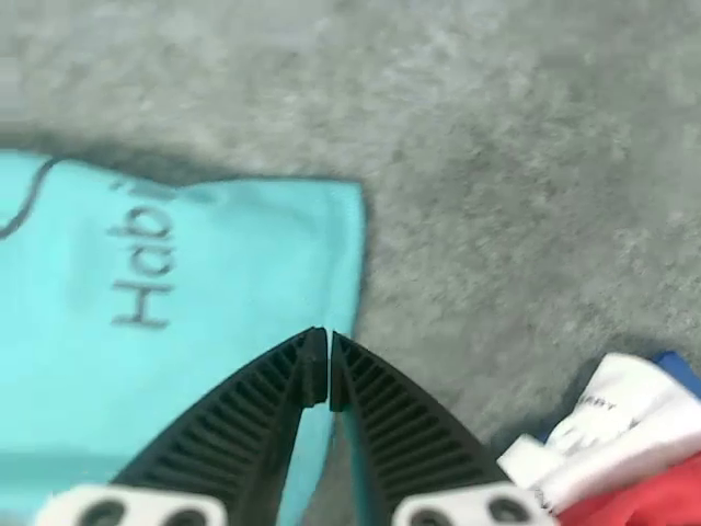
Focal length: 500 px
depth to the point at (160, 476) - 80 mm
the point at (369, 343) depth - 197 mm
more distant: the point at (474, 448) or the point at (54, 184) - The point at (54, 184)
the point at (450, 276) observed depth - 193 mm
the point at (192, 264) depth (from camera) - 180 mm
